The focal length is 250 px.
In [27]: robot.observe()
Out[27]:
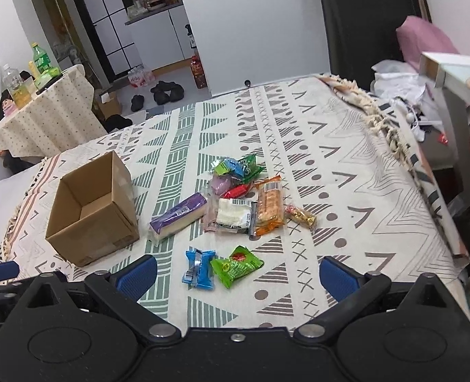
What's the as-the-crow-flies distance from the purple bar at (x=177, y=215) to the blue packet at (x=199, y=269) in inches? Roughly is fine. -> 4 inches
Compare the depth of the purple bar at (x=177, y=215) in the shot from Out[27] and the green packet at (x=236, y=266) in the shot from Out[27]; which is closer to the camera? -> the green packet
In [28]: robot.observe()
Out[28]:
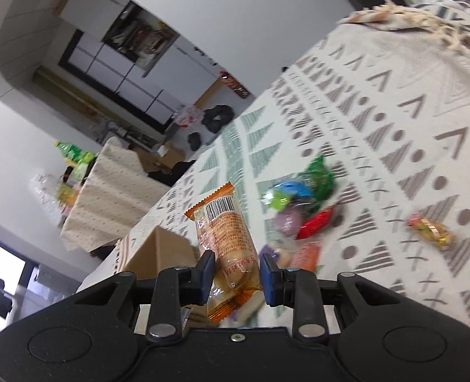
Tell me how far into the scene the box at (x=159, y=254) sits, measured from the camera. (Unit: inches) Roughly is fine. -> 15 inches
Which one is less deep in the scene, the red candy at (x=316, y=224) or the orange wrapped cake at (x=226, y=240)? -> the orange wrapped cake
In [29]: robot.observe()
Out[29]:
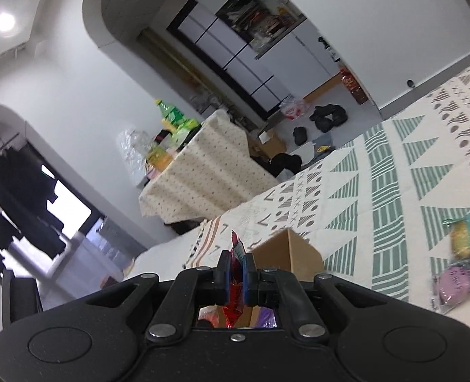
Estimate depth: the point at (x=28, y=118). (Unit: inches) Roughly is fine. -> 55 inches
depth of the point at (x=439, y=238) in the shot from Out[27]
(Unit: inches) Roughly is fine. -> 11 inches
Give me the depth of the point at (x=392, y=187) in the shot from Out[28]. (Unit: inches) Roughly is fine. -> 10 inches
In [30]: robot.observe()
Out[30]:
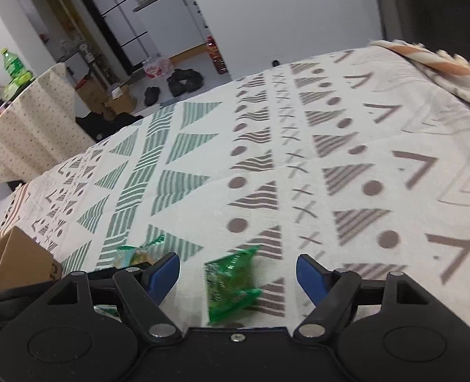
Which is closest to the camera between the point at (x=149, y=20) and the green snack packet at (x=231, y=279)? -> the green snack packet at (x=231, y=279)
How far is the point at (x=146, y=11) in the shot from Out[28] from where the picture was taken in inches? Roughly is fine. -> 93 inches
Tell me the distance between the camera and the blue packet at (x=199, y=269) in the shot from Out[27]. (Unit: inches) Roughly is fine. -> 14 inches
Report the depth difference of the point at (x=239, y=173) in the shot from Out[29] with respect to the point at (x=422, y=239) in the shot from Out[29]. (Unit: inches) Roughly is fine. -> 31 inches
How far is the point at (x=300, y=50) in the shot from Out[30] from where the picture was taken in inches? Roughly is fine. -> 48 inches
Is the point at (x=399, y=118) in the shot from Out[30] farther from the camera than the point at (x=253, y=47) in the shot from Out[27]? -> no
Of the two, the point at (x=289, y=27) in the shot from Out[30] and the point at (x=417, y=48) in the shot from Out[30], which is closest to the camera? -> the point at (x=417, y=48) in the shot from Out[30]
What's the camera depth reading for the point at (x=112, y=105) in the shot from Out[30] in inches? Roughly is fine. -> 71 inches
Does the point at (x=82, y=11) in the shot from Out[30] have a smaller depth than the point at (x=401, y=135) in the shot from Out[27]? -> no
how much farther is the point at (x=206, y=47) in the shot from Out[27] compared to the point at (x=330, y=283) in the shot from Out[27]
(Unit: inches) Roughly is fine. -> 54 inches
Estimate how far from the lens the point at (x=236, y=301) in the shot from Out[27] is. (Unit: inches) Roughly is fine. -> 13 inches
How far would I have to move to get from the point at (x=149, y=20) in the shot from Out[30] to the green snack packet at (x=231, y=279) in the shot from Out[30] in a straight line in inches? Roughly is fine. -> 106 inches
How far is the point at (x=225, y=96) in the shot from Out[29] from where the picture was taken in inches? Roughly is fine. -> 132 inches
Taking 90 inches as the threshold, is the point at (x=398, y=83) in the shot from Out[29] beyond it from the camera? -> no
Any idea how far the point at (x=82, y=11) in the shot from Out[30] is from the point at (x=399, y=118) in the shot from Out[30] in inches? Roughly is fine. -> 141 inches
